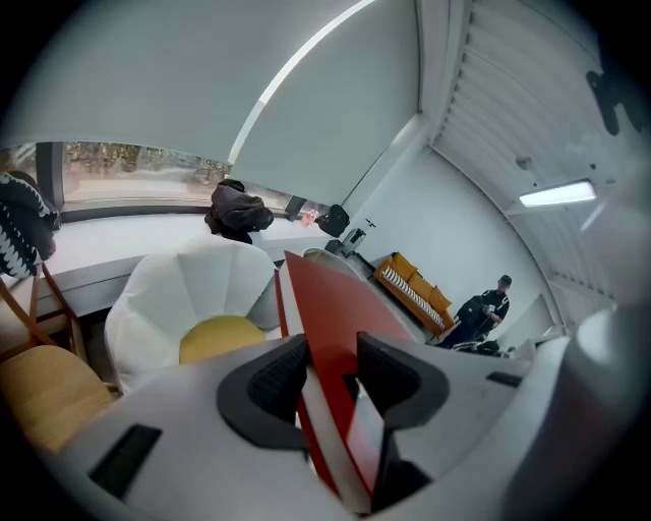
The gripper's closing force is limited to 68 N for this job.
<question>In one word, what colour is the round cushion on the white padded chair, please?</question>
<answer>Yellow</answer>
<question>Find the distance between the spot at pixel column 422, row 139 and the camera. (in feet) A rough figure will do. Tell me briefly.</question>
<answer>Roughly 6 ft.</answer>
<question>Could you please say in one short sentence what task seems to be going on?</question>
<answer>The gripper seems to be reaching around the edge of a tabletop or board.</answer>
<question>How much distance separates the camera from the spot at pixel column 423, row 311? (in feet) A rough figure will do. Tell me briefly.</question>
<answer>I'd say 8 ft.</answer>
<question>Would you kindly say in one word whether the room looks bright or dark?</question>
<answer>Bright</answer>
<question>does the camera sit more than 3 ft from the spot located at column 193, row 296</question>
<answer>No.</answer>
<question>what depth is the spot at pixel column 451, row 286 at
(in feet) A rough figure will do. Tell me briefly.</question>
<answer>It's about 9 ft away.</answer>
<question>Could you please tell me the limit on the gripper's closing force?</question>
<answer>68 N</answer>
